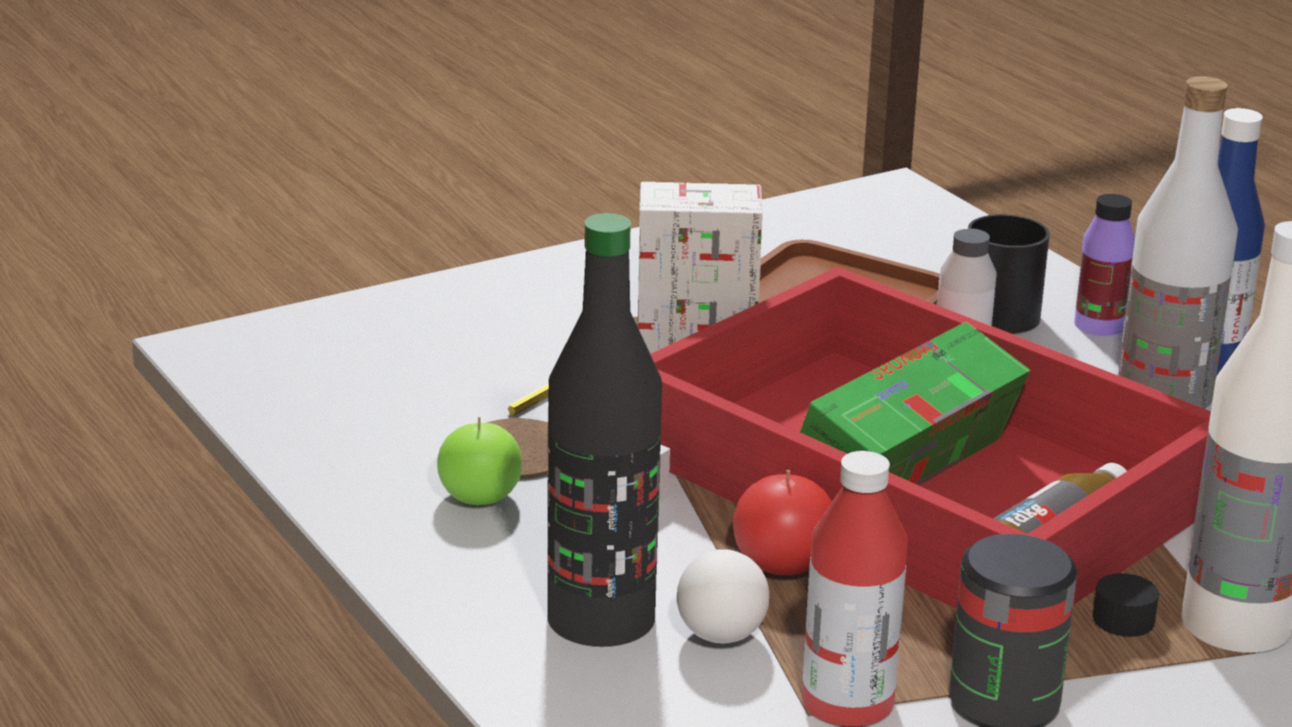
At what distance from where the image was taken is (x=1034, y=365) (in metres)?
1.903

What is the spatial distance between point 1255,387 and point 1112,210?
1.624 ft

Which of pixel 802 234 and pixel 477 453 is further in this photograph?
pixel 802 234

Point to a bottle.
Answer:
(1106, 268)

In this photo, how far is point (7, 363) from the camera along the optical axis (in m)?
3.344

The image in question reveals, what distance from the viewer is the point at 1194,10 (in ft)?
15.818

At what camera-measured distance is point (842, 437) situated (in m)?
1.764

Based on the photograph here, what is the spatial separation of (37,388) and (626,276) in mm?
1909

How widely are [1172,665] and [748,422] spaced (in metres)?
0.356

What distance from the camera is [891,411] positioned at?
5.878 ft

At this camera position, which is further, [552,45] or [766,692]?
[552,45]

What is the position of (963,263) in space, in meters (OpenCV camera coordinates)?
(0.265, -0.084, 2.013)

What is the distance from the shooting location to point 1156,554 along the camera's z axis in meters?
1.773

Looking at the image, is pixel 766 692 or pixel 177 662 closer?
pixel 766 692

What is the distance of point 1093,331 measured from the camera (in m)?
2.100

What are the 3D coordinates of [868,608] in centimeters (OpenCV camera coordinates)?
(14.2, 15.6, 153.2)

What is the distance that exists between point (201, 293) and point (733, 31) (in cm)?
146.7

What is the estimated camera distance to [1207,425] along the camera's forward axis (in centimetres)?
179.5
